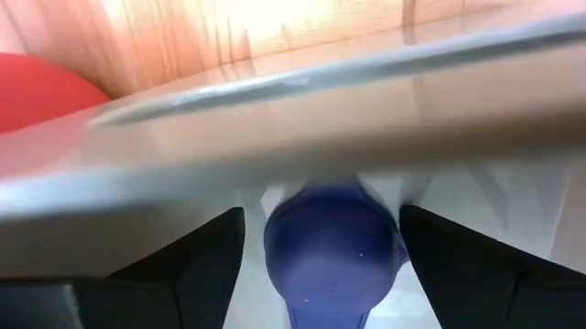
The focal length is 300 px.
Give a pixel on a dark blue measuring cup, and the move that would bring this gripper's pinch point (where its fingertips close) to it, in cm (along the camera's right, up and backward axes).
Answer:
[331,251], offset (0.1, -0.7, 1.9)

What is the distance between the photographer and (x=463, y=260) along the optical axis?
0.07 metres

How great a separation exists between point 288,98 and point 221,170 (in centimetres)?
3.8

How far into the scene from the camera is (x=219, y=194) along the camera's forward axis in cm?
11.4

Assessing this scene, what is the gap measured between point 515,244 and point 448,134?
5.3cm

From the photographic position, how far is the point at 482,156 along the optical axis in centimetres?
9.4

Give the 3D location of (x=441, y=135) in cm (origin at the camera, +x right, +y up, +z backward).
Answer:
(4.6, 1.0, -9.2)

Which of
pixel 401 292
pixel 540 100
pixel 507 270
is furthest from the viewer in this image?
pixel 401 292

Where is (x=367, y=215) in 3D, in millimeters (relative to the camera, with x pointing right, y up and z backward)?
(23, -15, -94)

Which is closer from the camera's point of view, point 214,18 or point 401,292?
point 214,18

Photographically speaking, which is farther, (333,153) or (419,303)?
(419,303)

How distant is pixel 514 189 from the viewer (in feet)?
0.32

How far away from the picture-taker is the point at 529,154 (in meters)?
0.09

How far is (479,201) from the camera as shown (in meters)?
0.10

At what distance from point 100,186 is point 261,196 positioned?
66 millimetres

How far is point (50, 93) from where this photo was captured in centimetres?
9.2

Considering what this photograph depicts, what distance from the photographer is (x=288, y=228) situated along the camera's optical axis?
0.10 meters

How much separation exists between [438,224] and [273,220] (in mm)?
52
